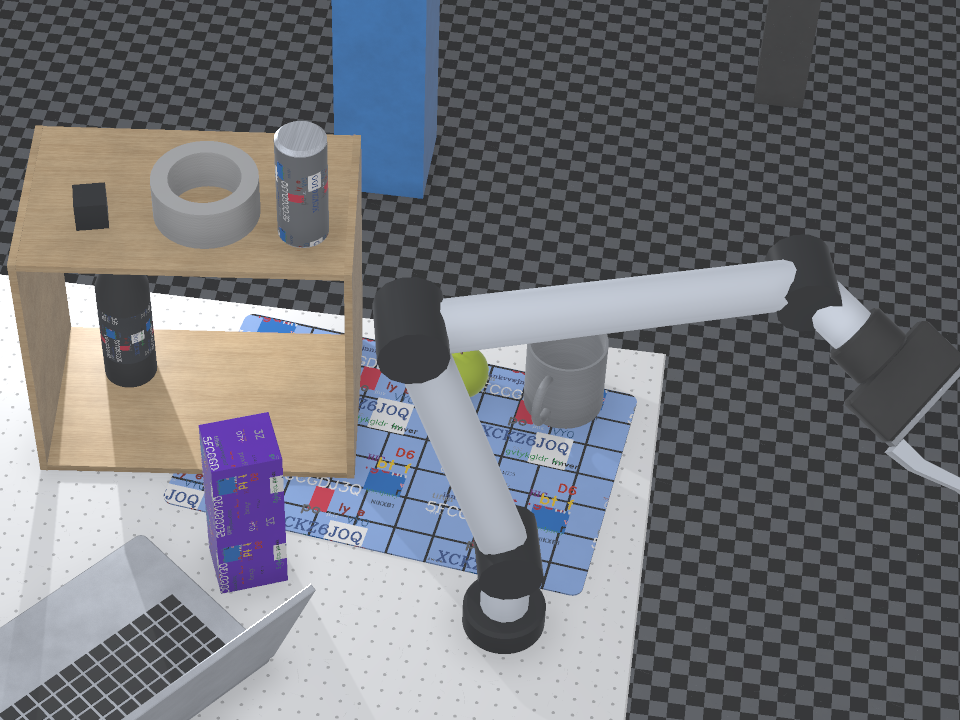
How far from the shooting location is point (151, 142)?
8.310 ft

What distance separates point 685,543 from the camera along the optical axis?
358.9 cm

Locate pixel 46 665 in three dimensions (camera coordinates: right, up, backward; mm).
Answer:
(-449, -316, -2449)

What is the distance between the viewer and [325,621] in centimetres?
251.3

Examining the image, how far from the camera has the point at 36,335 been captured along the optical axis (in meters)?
2.539

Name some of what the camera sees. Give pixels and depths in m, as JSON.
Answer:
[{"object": "mug", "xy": [565, 380], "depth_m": 2.644}, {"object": "cube", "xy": [90, 206], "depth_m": 2.416}]

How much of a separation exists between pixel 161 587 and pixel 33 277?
1.169 ft

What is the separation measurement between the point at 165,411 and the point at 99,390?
8.4 centimetres

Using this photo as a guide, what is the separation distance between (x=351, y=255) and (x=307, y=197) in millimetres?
86

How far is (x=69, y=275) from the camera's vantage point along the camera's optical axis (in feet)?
12.901

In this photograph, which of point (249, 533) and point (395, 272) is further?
point (395, 272)

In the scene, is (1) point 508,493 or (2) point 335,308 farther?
(2) point 335,308

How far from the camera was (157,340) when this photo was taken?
108.89 inches

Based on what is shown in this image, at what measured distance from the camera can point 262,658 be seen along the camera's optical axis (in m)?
2.431

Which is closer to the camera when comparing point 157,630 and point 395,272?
point 157,630

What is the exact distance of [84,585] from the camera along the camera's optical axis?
8.268 feet

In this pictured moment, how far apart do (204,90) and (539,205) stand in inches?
26.00

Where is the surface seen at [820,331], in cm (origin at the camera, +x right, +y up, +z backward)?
(34.3, 2.9, -238.7)
